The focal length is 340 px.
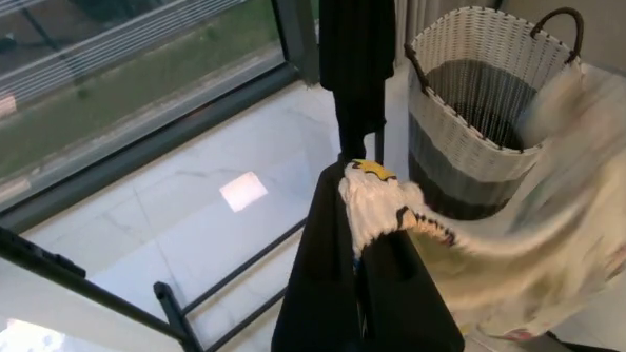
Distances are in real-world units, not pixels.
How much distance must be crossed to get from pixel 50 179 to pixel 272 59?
96.5 cm

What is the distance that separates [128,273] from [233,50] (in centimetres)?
90.6

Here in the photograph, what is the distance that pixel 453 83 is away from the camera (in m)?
1.104

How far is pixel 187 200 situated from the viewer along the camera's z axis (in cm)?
120.1

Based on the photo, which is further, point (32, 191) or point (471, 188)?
point (32, 191)

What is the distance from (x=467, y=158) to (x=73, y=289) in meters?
0.796

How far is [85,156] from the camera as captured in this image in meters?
1.255

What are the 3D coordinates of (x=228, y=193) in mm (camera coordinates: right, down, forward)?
(-294, 61, 1200)

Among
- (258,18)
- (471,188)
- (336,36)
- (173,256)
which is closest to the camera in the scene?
(336,36)

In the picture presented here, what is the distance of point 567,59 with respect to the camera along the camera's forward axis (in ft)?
2.505

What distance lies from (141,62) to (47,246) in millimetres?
699

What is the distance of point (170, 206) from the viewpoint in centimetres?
119.7

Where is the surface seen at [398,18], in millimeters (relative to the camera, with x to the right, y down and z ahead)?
(346, -634, 1386)

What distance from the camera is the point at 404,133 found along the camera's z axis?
1.268m

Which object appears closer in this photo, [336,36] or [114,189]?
[336,36]

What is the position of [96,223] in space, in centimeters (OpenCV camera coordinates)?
(-74.9, 16.6, 118.7)

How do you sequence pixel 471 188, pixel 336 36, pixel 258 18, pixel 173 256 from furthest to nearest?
pixel 258 18 → pixel 173 256 → pixel 471 188 → pixel 336 36

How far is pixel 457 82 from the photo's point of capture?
43.41 inches

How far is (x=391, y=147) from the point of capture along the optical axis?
1256 millimetres

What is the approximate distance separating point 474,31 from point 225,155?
3.031 ft

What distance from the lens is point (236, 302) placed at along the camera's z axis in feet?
3.162

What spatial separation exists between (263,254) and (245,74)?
0.798 meters

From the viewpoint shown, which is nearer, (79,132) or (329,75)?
(329,75)
